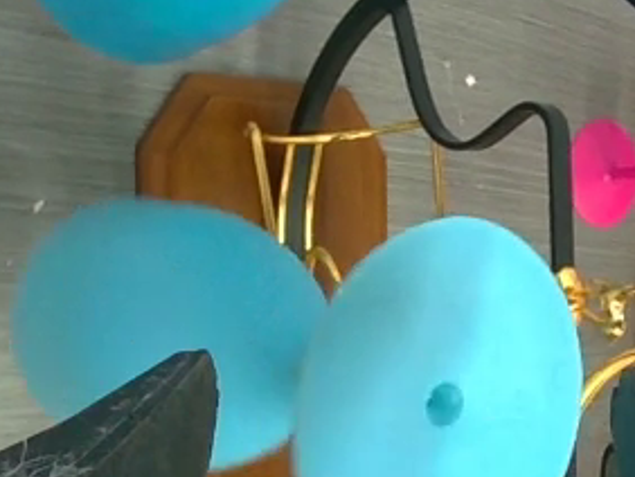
distance camera the spot at 546,239
Reply in plain English.

I'd say 568 millimetres.

I'm trying to tell which is farther from the camera, the spot at 192,419 or the spot at 170,75. Reply in plain English.

That would be the spot at 170,75.

Determine the distance from the spot at 320,210 to the spot at 170,75. Reply in plain English.

Around 99 millimetres.

Estimate the camera's range to the spot at 199,403. Reply in plain English.

Maybe 145 millimetres.

Work out how far the spot at 48,21 is from the spot at 147,122. Reply in plain English.

I get 60 millimetres.

How far from the spot at 192,419 is the spot at 546,239? Reply in plain English.

I'd say 461 millimetres.

what depth is the spot at 147,122 at
Reply in plain English.

The depth is 428 millimetres.

please estimate depth for the spot at 48,21
Reply in plain English.

404 millimetres, roughly.

